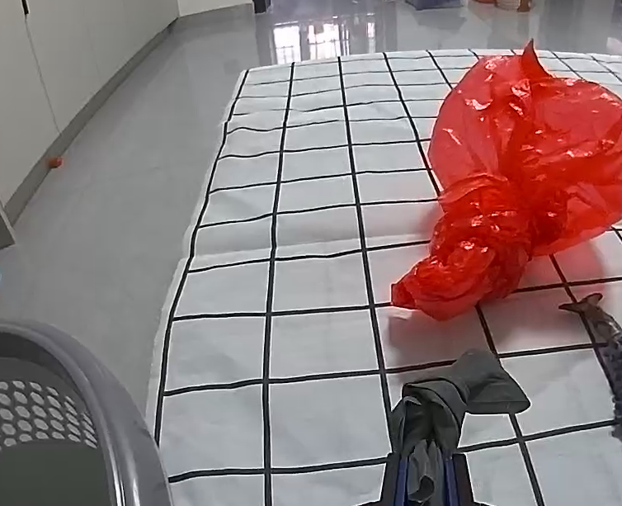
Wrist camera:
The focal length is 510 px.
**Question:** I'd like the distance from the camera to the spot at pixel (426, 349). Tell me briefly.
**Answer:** About 0.20 meters.

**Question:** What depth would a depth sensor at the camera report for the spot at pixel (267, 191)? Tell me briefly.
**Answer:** Maybe 0.31 meters.

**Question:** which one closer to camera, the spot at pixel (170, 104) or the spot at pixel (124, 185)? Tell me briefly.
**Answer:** Should be the spot at pixel (124, 185).

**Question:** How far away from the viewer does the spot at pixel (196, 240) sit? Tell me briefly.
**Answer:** Roughly 0.28 meters.

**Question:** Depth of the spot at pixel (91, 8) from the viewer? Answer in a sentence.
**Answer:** It's roughly 1.70 meters from the lens.

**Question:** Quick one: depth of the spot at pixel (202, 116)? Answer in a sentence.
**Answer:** It's roughly 1.62 meters from the lens.

